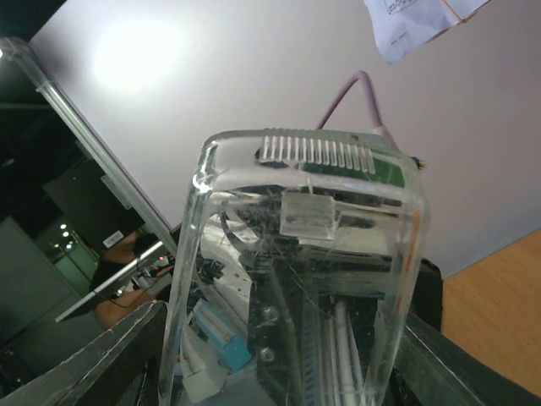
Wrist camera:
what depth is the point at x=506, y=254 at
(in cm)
62.9 centimetres.
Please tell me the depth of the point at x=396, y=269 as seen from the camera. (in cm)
6.4 centimetres.
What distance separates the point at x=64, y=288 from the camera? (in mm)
3244 millimetres.
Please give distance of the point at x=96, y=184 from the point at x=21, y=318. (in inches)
131.7 inches.
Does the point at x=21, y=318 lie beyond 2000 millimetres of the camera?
Yes.
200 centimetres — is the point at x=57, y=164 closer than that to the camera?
No.
